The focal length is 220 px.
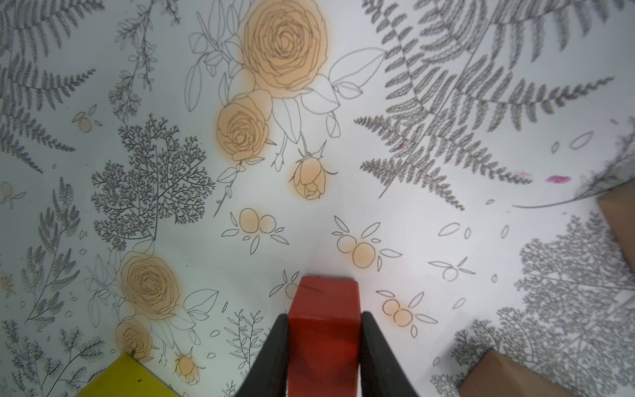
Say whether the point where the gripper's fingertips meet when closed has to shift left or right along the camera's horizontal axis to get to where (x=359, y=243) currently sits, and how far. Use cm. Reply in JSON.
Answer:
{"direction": "right", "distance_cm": 1.9}

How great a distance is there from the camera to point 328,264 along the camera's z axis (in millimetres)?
115

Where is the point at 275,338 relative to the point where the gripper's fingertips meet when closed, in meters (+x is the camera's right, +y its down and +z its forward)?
(-0.016, -0.004, -0.016)

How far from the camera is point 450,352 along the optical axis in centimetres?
11.4

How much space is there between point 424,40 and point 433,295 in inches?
4.25

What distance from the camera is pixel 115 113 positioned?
0.117m

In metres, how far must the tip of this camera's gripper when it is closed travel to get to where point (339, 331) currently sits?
0.014

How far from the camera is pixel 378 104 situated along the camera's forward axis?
9.8 cm

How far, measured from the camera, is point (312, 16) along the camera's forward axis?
9.5 cm

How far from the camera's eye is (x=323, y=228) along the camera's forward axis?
112 mm

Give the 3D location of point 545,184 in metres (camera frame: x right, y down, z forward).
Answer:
(0.095, -0.005, 0.094)

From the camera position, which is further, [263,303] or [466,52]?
[263,303]

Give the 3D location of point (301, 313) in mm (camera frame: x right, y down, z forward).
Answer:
(-7, 42, 86)

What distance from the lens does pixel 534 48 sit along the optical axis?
0.086 m

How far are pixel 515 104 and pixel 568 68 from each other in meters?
0.021

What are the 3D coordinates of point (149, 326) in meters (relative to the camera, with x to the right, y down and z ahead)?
(-0.107, 0.076, 0.139)

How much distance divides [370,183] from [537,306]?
0.311 feet

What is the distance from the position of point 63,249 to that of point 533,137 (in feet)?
0.842

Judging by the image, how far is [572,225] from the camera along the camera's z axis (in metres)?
0.095

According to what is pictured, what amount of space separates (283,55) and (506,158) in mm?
105

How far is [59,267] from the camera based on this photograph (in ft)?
0.463

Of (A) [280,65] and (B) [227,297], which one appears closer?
(A) [280,65]

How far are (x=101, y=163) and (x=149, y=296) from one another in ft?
0.252

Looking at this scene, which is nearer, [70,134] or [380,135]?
[380,135]

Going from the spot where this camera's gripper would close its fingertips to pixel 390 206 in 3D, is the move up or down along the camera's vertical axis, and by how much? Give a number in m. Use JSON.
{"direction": "up", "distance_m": 0.046}
